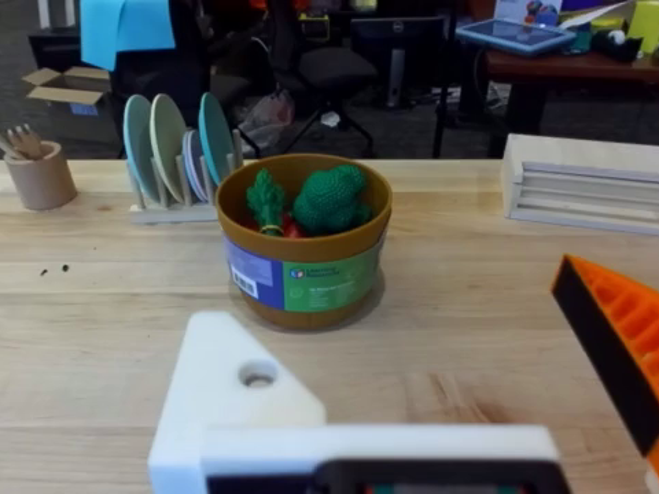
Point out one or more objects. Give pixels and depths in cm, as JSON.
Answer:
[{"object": "cardboard box", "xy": [69, 89], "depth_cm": 268.7}]

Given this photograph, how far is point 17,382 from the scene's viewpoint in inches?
14.35

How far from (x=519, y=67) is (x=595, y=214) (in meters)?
0.982

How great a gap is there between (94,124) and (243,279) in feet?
9.805

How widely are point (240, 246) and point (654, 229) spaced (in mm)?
425

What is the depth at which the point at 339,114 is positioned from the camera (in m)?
2.804

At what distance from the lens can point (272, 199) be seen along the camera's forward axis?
0.405 meters

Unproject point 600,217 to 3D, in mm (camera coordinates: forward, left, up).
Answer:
(529, -285, 31)

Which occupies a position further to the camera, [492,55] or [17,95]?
[17,95]

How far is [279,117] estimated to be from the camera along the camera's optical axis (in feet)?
9.594

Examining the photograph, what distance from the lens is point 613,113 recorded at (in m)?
3.154

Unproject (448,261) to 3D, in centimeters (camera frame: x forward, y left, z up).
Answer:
(48.5, -11.5, -1.4)

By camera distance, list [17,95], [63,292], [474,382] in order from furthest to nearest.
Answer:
1. [17,95]
2. [63,292]
3. [474,382]

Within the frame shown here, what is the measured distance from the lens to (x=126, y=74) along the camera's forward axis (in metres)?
1.858

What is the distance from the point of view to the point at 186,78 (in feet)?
6.109

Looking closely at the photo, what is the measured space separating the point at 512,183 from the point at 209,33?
9.904ft

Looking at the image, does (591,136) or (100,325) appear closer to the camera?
(100,325)

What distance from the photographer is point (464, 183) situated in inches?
24.15
